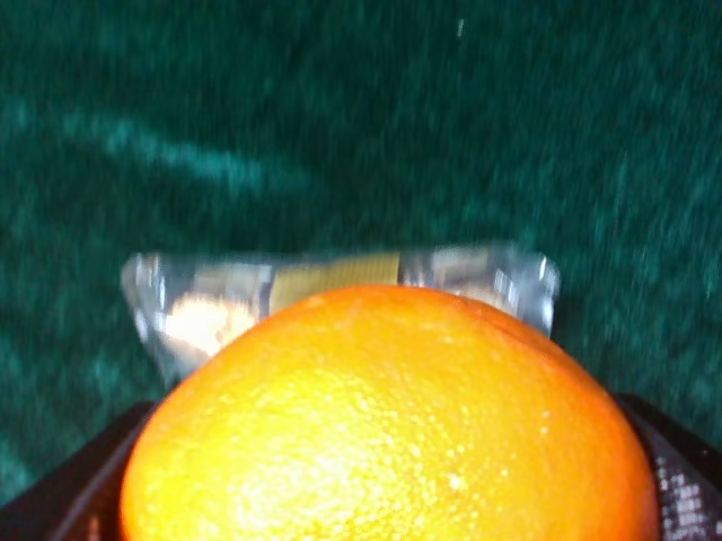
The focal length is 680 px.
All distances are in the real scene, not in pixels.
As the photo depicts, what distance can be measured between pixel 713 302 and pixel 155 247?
7.52 inches

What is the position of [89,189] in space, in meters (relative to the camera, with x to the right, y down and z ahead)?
(-0.095, -0.030, 0.241)

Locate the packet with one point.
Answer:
(340, 283)

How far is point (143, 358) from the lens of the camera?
0.832ft

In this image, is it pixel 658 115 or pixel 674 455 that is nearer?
pixel 674 455

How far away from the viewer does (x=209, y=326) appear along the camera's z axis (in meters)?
0.22

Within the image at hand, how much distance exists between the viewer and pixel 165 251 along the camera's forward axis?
24.4 centimetres

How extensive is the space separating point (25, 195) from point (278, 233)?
92 millimetres

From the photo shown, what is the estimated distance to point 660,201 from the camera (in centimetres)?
22.0

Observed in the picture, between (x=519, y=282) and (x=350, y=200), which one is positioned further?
(x=350, y=200)

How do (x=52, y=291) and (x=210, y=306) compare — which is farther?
(x=52, y=291)

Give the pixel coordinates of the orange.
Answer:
[389, 423]

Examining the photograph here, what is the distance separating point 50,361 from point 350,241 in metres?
0.12

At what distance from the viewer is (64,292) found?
0.25 m

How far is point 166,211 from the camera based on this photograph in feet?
0.79

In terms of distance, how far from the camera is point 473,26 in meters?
0.21

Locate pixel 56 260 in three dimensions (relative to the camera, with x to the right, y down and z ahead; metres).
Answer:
(-0.109, -0.005, 0.249)

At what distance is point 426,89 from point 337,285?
70 mm

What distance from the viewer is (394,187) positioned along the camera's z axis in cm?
22.9
